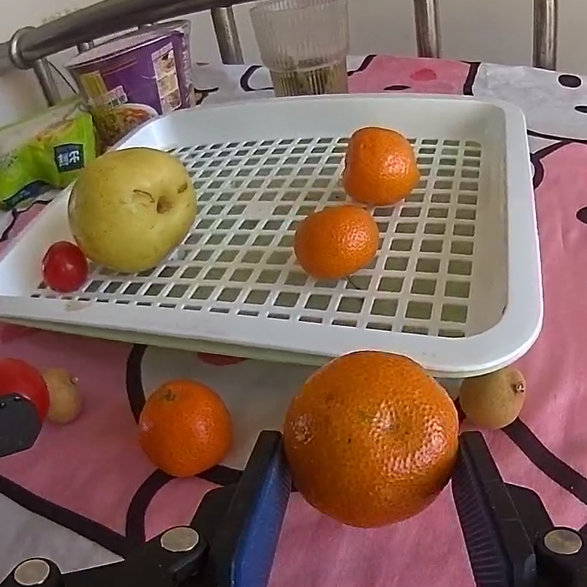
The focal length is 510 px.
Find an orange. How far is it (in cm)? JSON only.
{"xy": [370, 431], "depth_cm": 10.4}
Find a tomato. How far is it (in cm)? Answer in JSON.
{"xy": [5, 375], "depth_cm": 14.2}
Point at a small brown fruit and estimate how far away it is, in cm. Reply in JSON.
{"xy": [494, 398], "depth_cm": 17.5}
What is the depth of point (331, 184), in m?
0.315
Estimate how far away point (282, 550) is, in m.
0.162
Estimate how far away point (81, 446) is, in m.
0.199
